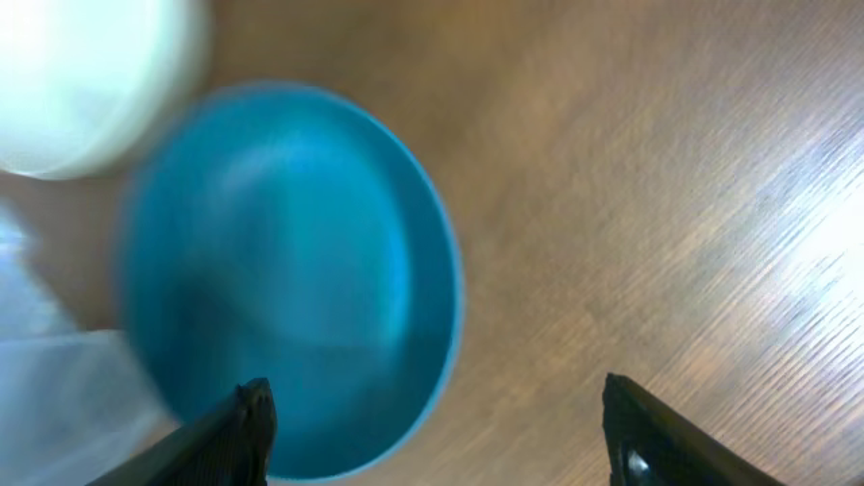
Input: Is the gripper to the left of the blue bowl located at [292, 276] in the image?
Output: No.
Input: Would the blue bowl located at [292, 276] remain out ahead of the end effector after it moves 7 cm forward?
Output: Yes.
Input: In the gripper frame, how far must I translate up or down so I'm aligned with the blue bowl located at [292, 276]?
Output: Down by 5.9 cm.
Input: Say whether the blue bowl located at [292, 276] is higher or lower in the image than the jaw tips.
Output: Higher.
